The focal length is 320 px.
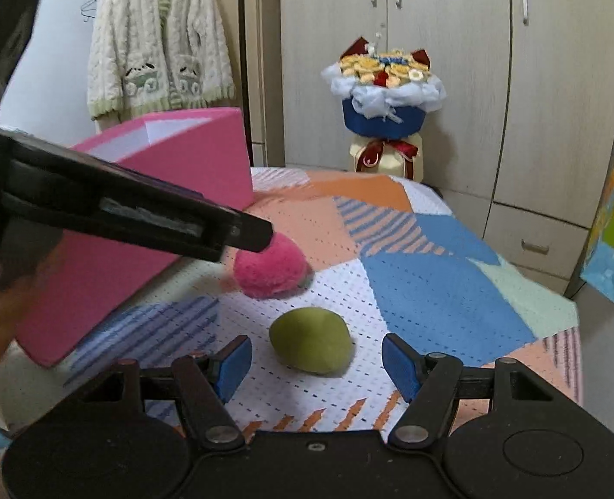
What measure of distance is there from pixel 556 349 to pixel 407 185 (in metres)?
0.31

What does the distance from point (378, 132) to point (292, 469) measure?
0.72 m

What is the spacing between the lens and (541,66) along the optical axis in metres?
0.57

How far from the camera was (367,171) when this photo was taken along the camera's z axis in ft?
2.50

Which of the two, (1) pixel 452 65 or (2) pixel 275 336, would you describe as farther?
(1) pixel 452 65

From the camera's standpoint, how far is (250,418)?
166 millimetres

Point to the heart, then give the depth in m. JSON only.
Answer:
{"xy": [270, 271], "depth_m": 0.243}

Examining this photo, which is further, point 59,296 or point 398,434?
point 59,296

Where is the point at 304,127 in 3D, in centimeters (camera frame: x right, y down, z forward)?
(-1.1, -40.6, 101.7)

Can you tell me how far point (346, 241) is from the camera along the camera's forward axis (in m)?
0.29

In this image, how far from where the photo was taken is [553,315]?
0.23 meters

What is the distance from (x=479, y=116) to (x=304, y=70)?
1.803 feet

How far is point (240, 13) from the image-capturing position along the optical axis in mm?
686

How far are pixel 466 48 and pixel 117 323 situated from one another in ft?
3.10

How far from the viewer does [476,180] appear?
832mm

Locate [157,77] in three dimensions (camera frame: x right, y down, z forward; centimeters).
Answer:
(-50.6, -58.7, 89.2)

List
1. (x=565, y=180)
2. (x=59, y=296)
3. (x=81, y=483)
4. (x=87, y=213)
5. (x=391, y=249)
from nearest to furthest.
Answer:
(x=81, y=483)
(x=87, y=213)
(x=59, y=296)
(x=391, y=249)
(x=565, y=180)

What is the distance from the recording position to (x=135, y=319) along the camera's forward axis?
235mm

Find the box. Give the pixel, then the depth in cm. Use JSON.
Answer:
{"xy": [203, 155], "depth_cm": 27.8}
